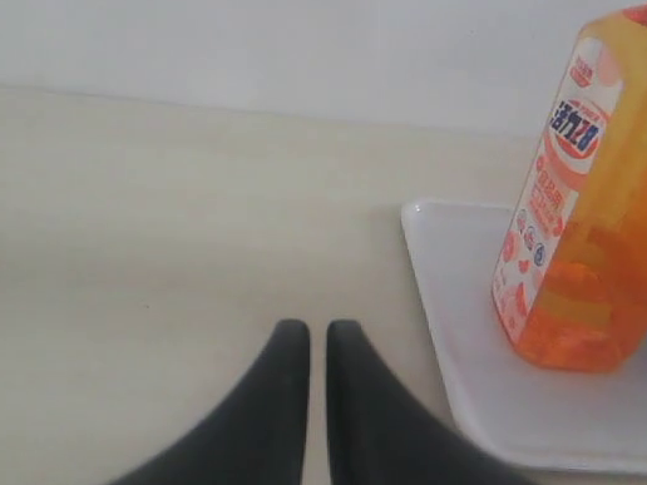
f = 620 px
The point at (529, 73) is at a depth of 67.6 centimeters.
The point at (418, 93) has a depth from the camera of 68.5 centimeters.
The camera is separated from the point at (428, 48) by 65.4 centimeters.
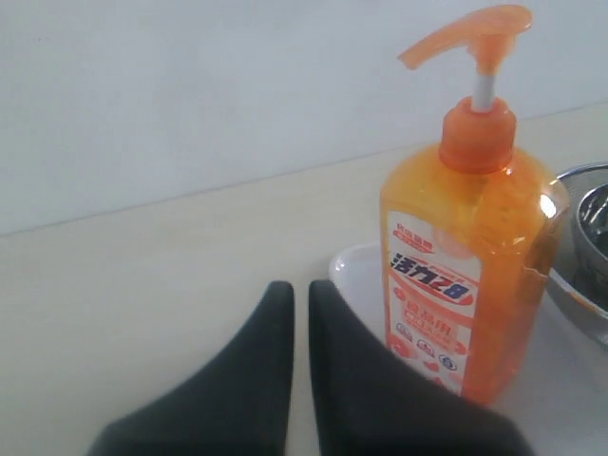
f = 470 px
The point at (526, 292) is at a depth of 27.6 centimeters.
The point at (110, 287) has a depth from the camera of 53.8 centimeters.
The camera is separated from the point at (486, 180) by 24.5 centimeters.
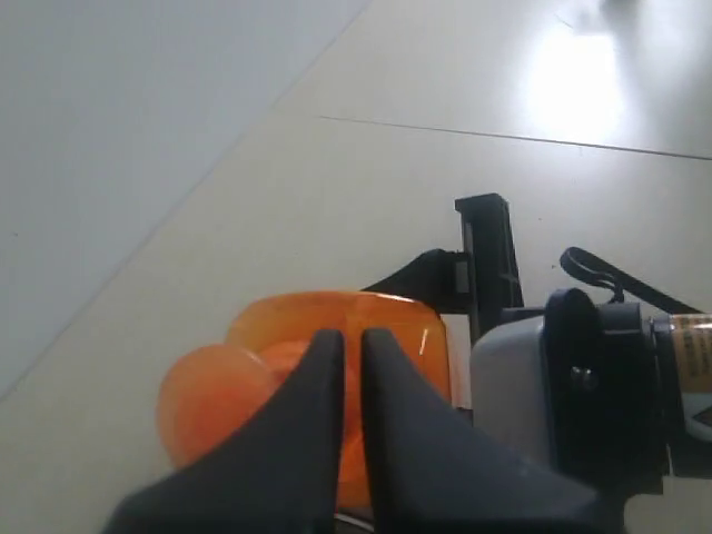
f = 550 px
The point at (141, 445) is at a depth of 40.4 centimeters.
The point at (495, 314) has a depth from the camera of 23.7 centimeters.
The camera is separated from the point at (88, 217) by 50.1 centimeters.
